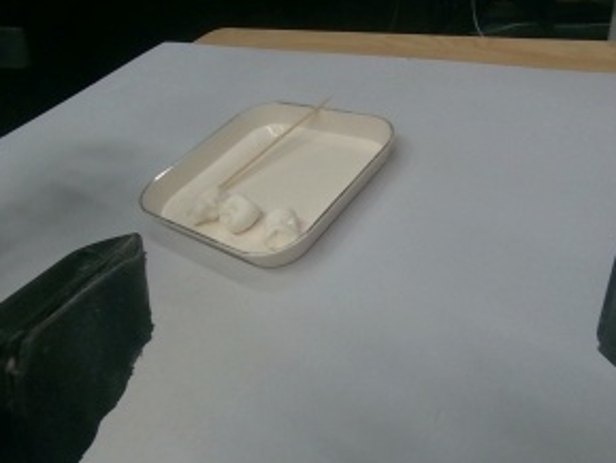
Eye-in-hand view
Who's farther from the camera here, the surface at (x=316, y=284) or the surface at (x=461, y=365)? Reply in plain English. I'd go with the surface at (x=316, y=284).
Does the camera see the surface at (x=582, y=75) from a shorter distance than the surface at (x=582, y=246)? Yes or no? No.
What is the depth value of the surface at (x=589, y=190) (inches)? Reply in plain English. It's about 10.1 inches away.
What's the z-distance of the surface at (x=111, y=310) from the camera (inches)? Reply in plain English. I'd estimate 3.0 inches.
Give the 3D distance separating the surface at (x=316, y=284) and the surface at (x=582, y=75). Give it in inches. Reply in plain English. 10.5 inches or so.
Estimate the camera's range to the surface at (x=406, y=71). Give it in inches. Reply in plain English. About 16.5 inches.
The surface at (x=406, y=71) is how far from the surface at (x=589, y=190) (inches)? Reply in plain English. Just about 8.5 inches.
